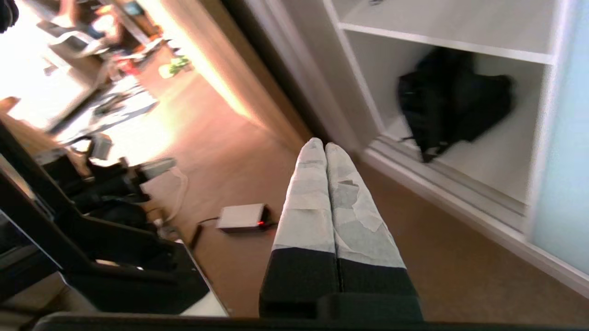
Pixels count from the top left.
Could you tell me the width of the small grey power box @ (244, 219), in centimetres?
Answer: The small grey power box @ (244, 219) is roughly 10.6 centimetres across.
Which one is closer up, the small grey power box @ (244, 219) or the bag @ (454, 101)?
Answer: Of the small grey power box @ (244, 219) and the bag @ (454, 101), the lower depth value goes to the bag.
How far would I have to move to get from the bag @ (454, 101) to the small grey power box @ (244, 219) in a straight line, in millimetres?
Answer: The actual distance between the bag @ (454, 101) and the small grey power box @ (244, 219) is close to 844 millimetres.
